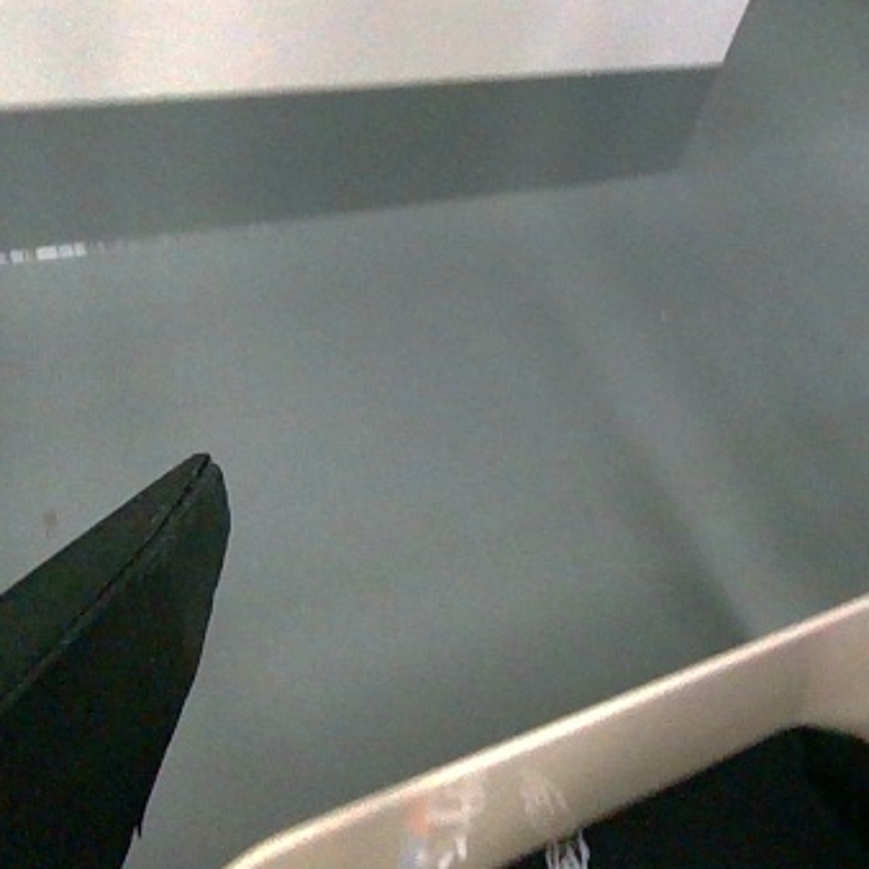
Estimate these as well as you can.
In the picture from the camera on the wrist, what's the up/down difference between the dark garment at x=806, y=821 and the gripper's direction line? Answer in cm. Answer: Down 32.7 cm
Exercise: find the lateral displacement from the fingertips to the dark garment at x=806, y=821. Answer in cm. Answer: Right 10.0 cm
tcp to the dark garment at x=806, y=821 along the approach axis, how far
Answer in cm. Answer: About 18.0 cm
